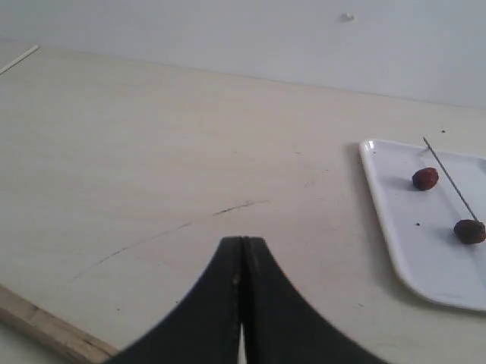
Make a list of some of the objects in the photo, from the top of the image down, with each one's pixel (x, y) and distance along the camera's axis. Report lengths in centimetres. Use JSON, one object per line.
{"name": "dark red fruit", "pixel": [424, 179], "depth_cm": 44.6}
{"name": "dark red fruit", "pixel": [469, 232], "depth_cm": 38.5}
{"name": "white tray", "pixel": [426, 254], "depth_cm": 37.2}
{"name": "wooden strip", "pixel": [64, 339], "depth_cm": 25.6}

